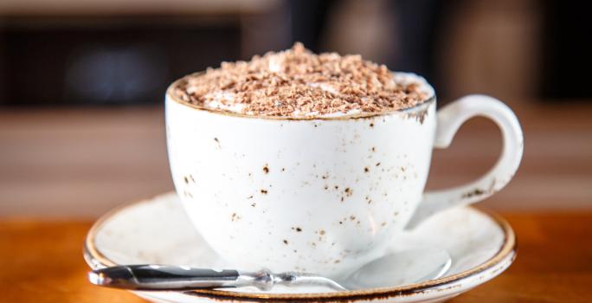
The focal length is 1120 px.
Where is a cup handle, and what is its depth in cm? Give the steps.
Position in the image: (494, 174)
Edge pixels: (411, 228), (499, 101)
Size in the image = sqrt((499 - 411)^2 + (228 - 101)^2) = 155 px
Physical size ≈ 5.9 cm
Distance from the camera = focal length * physical size / size in the image = 1120 * 5.9 / 155 = 42.6 cm
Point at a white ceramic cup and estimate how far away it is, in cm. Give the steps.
Position in the image: (322, 179)
Edge pixels: (179, 195), (519, 158)
Size in the image = sqrt((519 - 179)^2 + (195 - 158)^2) = 342 px
Physical size ≈ 12.2 cm
Distance from the camera = focal length * physical size / size in the image = 1120 * 12.2 / 342 = 40.0 cm
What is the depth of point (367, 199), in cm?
40.2
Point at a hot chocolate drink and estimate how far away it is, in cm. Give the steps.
Position in the image: (301, 87)
Edge pixels: (175, 87), (427, 92)
Size in the image = sqrt((427 - 175)^2 + (92 - 87)^2) = 252 px
Physical size ≈ 9.4 cm
Distance from the camera = focal length * physical size / size in the image = 1120 * 9.4 / 252 = 41.8 cm
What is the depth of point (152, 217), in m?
0.470
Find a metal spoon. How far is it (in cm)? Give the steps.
Position in the image: (267, 280)
Edge pixels: (91, 282), (449, 267)
Size in the image = sqrt((449 - 91)^2 + (282 - 267)^2) = 358 px
Physical size ≈ 12.4 cm
Distance from the camera = focal length * physical size / size in the image = 1120 * 12.4 / 358 = 38.8 cm
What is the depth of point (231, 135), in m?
0.389
